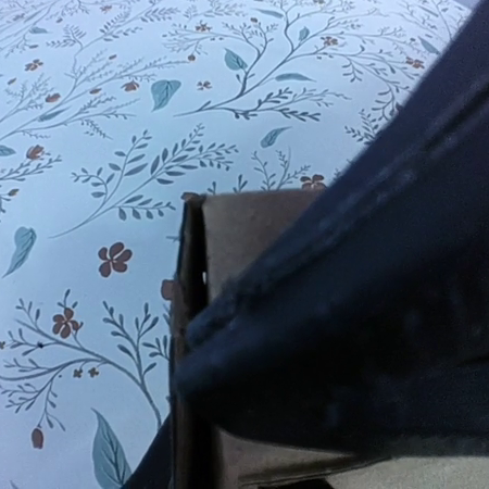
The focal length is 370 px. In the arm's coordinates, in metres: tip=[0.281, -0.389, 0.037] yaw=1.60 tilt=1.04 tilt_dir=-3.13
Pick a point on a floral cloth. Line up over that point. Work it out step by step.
Floral cloth: pixel (51, 127)
Where the gripper would land: (227, 414)
Offset right in the picture ≈ -0.109 m
Offset up in the picture ≈ 0.158 m
Picture right, in the arm's axes = (cos(yaw), sin(yaw)) = (cos(1.60), sin(1.60)) = (-0.029, 1.000)
Picture up, in the arm's axes = (-sin(yaw), cos(yaw)) = (-1.000, -0.029)
Move = offset right · picture right + offset up · picture up = -0.109 · (-0.029, 1.000) + 0.158 · (-1.000, -0.029) = (-0.155, -0.114) m
New position = tip + move = (0.281, -0.389) + (-0.155, -0.114) = (0.126, -0.503) m
Length of the move = √((-0.155)² + (-0.114)²) = 0.192 m
Lined up already (within 0.02 m)? 0.192 ≥ 0.02, so no
